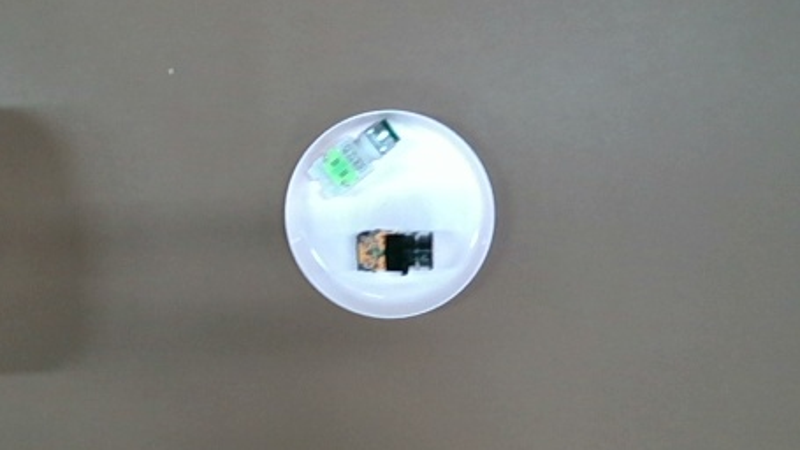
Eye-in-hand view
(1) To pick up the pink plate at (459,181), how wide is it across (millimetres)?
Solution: 187 millimetres.
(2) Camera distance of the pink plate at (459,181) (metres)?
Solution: 0.605 metres.
